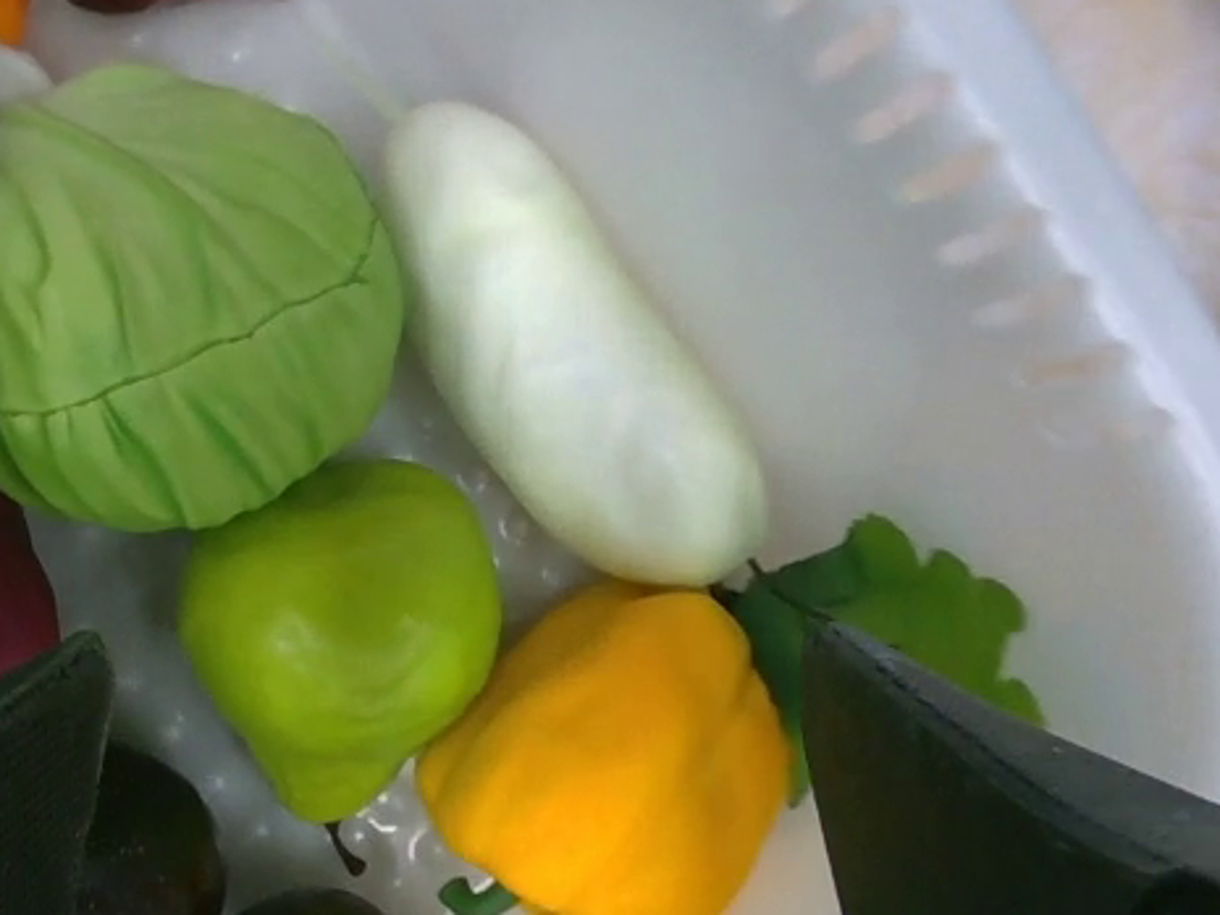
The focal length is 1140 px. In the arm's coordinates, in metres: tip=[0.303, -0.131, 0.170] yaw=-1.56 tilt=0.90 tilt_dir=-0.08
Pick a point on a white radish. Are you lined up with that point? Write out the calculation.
White radish: pixel (586, 402)
Going straight down, the gripper lands at: (409, 608)
Gap right in the image ≈ 0.037 m
Gap up in the image ≈ 0.045 m
Image right, in the arm's axes = (cos(yaw), sin(yaw)) = (cos(-1.56), sin(-1.56)) = (0.011, -1.000)
Image up, in the arm's axes = (-sin(yaw), cos(yaw)) = (1.000, 0.011)
Move = gap right * image right + gap up * image up = 0.037 * (0.011, -1.000) + 0.045 * (1.000, 0.011) = (0.045, -0.037) m
Target = tip + move = (0.303, -0.131) + (0.045, -0.037) = (0.348, -0.168) m
Distance to move = sqrt(0.045^2 + (-0.037)^2) = 0.058 m
Lined up (within 0.02 m)? 0.058 >= 0.02, so no
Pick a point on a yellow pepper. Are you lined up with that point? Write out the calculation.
Yellow pepper: pixel (602, 779)
Going straight down, the gripper lands at: (409, 608)
Gap right in the image ≈ 0.040 m
Gap up in the image ≈ -0.034 m
Image right, in the arm's axes = (cos(yaw), sin(yaw)) = (cos(-1.56), sin(-1.56)) = (0.011, -1.000)
Image up, in the arm's axes = (-sin(yaw), cos(yaw)) = (1.000, 0.011)
Move = gap right * image right + gap up * image up = 0.040 * (0.011, -1.000) + (-0.034) * (1.000, 0.011) = (-0.034, -0.040) m
Target = tip + move = (0.303, -0.131) + (-0.034, -0.040) = (0.269, -0.171) m
Distance to move = sqrt((-0.034)^2 + (-0.040)^2) = 0.052 m
Lined up (within 0.02 m)? 0.052 >= 0.02, so no
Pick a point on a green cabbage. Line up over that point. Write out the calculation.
Green cabbage: pixel (161, 258)
Going straight down, the gripper lands at: (409, 608)
Gap right in the image ≈ -0.046 m
Gap up in the image ≈ 0.064 m
Image right, in the arm's axes = (cos(yaw), sin(yaw)) = (cos(-1.56), sin(-1.56)) = (0.011, -1.000)
Image up, in the arm's axes = (-sin(yaw), cos(yaw)) = (1.000, 0.011)
Move = gap right * image right + gap up * image up = -0.046 * (0.011, -1.000) + 0.064 * (1.000, 0.011) = (0.063, 0.047) m
Target = tip + move = (0.303, -0.131) + (0.063, 0.047) = (0.366, -0.084) m
Distance to move = sqrt(0.063^2 + 0.047^2) = 0.079 m
Lined up already (within 0.02 m)? 0.079 >= 0.02, so no
